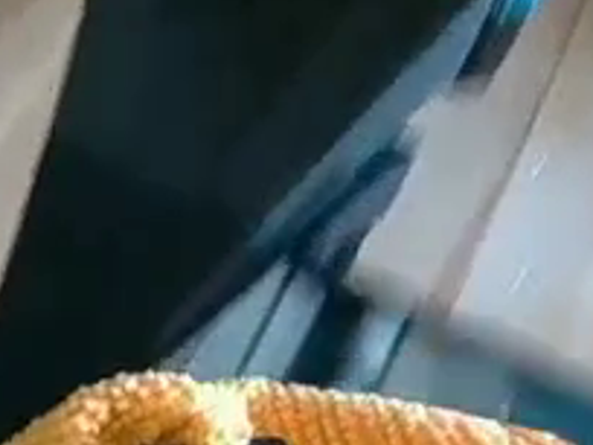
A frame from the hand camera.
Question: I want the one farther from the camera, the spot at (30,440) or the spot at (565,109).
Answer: spot at (565,109)

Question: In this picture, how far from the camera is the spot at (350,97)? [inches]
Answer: 4.3

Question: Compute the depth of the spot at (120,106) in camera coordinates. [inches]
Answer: 4.3

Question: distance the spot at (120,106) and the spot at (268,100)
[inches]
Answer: 0.7

